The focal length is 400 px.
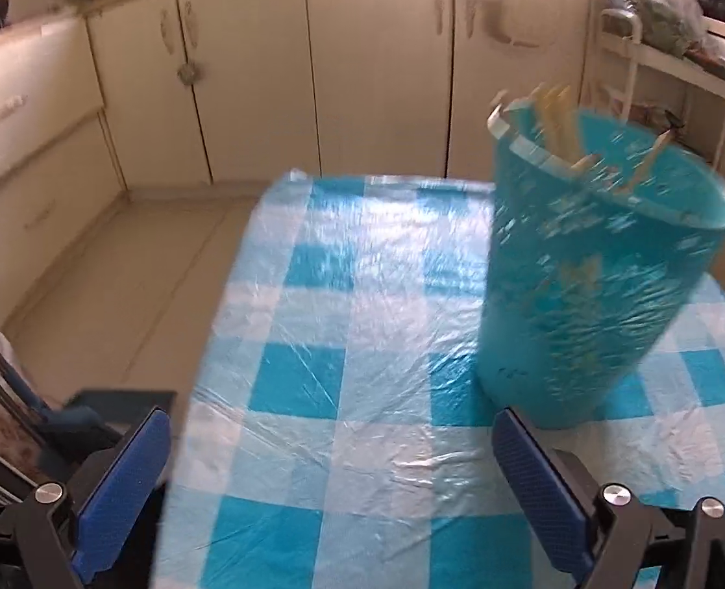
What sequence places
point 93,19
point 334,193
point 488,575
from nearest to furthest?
point 488,575 → point 334,193 → point 93,19

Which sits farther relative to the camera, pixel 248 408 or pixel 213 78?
pixel 213 78

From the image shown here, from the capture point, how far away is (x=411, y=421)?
0.742ft

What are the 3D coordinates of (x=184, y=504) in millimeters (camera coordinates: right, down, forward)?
(-94, 115, 179)

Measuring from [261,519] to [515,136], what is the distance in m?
0.216

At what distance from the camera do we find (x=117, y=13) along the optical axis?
0.784 meters

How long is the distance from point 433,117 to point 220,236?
690 mm

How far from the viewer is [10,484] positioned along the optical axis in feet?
0.762

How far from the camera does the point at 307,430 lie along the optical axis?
22.0 centimetres

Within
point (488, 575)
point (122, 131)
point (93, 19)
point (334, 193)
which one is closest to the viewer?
point (488, 575)

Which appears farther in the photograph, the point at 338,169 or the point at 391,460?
the point at 338,169

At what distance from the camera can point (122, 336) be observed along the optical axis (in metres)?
0.826

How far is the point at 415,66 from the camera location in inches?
35.41

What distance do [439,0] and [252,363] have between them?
0.959m

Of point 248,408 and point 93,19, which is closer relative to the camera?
point 248,408

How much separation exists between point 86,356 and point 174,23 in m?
0.924

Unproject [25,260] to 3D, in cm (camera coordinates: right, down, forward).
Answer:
(-91.9, -9.8, 80.3)

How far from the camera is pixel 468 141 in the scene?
1027 millimetres

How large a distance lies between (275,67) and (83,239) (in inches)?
31.93

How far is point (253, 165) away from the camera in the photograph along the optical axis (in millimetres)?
1153

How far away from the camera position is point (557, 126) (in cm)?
18.7

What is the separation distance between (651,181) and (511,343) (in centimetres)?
13.2

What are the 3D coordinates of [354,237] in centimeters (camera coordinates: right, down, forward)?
(-0.7, -5.1, 35.6)
